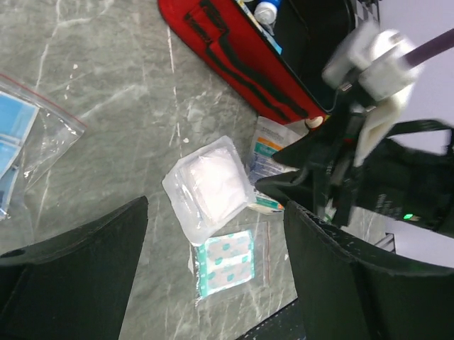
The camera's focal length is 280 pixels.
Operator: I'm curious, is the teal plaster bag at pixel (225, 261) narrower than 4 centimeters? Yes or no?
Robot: no
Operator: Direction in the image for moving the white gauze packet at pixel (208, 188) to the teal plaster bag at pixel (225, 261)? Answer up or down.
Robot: down
